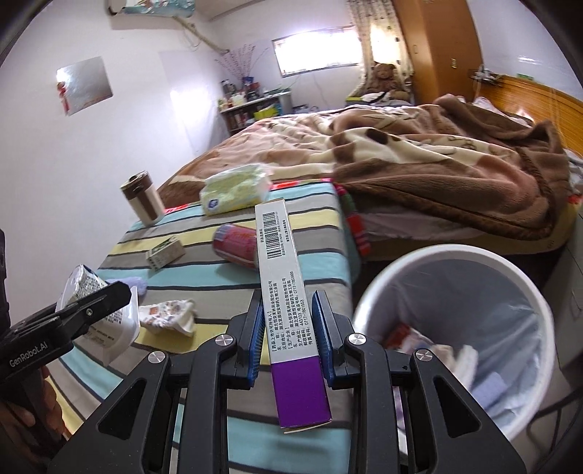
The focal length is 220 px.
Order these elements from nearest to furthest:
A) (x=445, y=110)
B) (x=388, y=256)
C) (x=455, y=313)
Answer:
(x=455, y=313) → (x=388, y=256) → (x=445, y=110)

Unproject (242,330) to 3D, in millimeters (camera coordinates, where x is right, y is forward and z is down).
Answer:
(-18, 86, 36)

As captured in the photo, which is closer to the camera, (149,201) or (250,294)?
(250,294)

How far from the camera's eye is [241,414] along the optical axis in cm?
14.9

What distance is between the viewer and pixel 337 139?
699 mm

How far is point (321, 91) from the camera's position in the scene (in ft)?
7.013

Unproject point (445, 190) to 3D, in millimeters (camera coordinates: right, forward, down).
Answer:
(346, 389, -111)

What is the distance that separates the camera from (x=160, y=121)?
138.9cm

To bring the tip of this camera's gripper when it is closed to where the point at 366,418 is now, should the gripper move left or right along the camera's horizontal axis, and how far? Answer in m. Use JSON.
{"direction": "right", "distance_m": 0.020}

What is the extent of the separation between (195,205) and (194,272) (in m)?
0.255

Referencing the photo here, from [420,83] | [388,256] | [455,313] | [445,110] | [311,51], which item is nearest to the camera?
[455,313]

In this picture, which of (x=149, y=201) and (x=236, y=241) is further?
(x=149, y=201)

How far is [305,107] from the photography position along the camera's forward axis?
2289 millimetres

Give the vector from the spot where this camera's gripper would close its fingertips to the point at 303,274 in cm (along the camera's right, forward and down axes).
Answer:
(1.9, 13.5, 0.2)

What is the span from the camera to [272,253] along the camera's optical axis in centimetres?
12.3

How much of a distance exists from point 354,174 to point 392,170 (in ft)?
0.354

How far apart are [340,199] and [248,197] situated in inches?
7.53

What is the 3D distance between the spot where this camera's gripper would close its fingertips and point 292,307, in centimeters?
3.0

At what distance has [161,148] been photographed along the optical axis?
1451mm

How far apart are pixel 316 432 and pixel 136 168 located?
168.0 cm

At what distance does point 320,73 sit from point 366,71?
0.541 meters

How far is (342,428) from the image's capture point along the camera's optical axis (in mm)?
125

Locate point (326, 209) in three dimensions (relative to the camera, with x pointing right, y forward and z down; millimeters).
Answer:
(65, 359, -53)

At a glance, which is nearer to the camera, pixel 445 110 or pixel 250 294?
pixel 250 294

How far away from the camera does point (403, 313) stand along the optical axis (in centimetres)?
26.1

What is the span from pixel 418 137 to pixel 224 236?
784mm

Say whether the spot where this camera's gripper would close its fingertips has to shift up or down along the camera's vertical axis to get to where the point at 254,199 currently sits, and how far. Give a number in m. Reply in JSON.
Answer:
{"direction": "up", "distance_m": 0.115}
